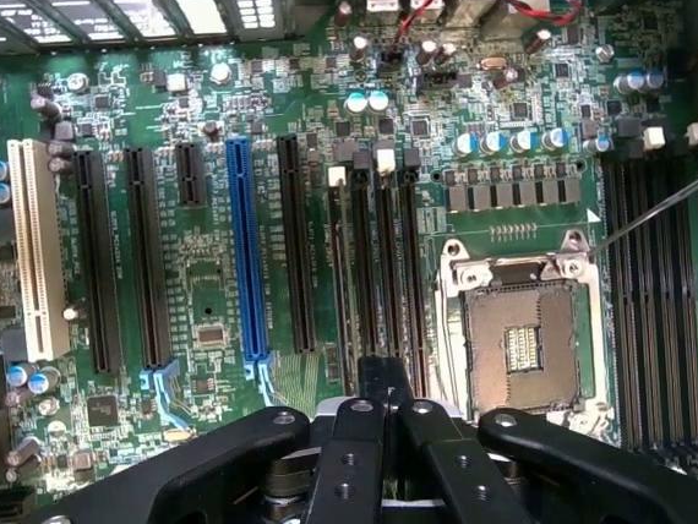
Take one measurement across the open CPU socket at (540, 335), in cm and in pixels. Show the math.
Real size ≈ 7.7 cm
Opposite edges: (437, 344), (603, 330)
Apparent size = sqrt((603 - 437)^2 + (344 - 330)^2) = 167 px
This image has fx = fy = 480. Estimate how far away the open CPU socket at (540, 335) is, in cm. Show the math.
Distance from the camera = focal length * real size / apparent size = 480 * 7.7 / 167 = 22.1 cm
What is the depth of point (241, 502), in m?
0.095
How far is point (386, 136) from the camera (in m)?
0.209
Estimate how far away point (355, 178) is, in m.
0.197
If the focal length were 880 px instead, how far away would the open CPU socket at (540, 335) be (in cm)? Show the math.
Distance from the camera = focal length * real size / apparent size = 880 * 7.7 / 167 = 40.6 cm
